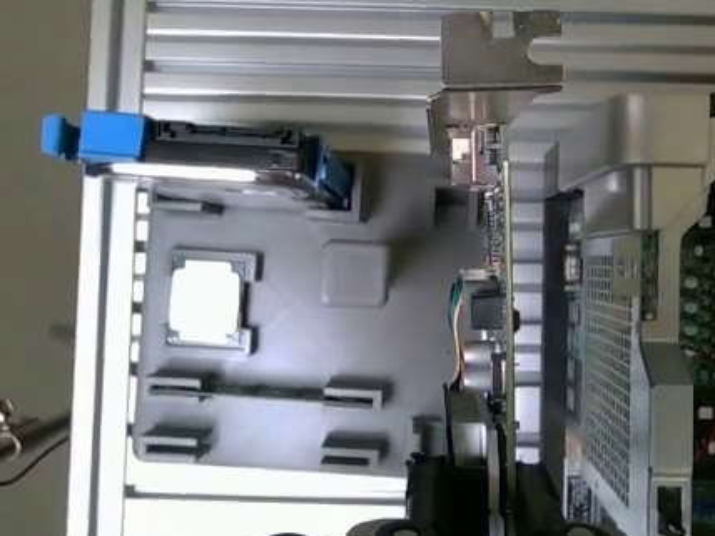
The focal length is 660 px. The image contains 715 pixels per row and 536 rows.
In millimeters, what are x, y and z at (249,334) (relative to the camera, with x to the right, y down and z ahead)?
(-66, 41, 422)

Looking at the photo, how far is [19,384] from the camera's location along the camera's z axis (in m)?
1.34

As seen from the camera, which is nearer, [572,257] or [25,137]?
[572,257]

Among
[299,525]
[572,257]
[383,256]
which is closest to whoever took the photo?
[383,256]

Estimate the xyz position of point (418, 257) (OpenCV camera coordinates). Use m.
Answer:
(0.040, -0.007, 0.424)

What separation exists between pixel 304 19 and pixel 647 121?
0.26 m

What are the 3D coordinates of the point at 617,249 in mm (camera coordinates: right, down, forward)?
(112, -8, 275)

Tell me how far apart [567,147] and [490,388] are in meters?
0.24

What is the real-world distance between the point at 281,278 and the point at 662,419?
0.828 feet

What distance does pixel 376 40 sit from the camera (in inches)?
17.08

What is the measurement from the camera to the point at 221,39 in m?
0.45

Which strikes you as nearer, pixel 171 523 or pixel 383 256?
pixel 383 256

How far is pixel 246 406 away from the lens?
1.415 feet

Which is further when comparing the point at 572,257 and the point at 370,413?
the point at 370,413

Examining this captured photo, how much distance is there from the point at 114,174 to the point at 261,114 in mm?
161

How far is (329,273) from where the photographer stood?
0.29m

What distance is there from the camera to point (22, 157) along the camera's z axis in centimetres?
133.5

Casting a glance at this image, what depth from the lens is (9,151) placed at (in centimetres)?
133.9

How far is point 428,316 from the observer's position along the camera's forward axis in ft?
1.39

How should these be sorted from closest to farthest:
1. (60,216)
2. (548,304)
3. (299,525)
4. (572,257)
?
1. (572,257)
2. (548,304)
3. (299,525)
4. (60,216)

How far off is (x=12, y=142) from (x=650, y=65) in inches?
50.07

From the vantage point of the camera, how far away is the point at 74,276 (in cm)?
131.9

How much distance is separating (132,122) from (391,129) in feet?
0.63
